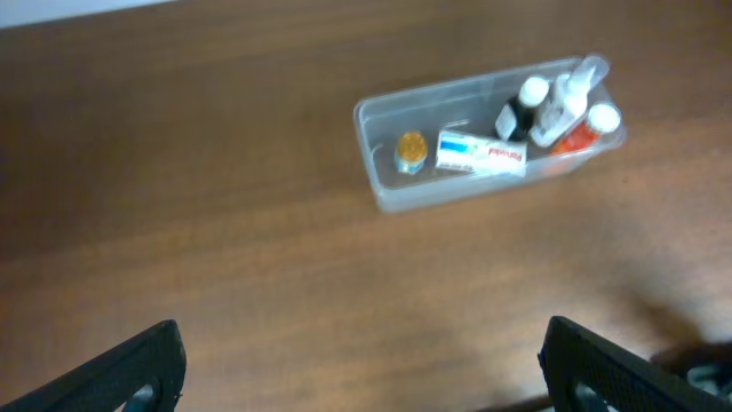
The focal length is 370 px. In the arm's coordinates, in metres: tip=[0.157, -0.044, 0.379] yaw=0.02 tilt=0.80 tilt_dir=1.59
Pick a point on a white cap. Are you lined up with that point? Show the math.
White cap: at (534, 89)
Going straight down, the gripper lands at: (365, 337)
Offset right in the image ≈ 0.201 m
Offset up in the image ≈ 0.285 m
Image right, in the arm's axes = (cos(yaw), sin(yaw)) = (cos(0.02), sin(0.02)) = (1.000, 0.020)
Image up, in the arm's axes = (-sin(yaw), cos(yaw)) = (-0.020, 1.000)
Move = offset right × image right + offset up × image up = 0.201 × (1.000, 0.020) + 0.285 × (-0.020, 1.000) = (0.195, 0.289) m
Goal = tip + move = (0.157, -0.044) + (0.195, 0.289) = (0.352, 0.245) m
Distance to move = √(0.195² + 0.289²) = 0.349 m
Lined up (within 0.02 m)? 0.349 ≥ 0.02, so no
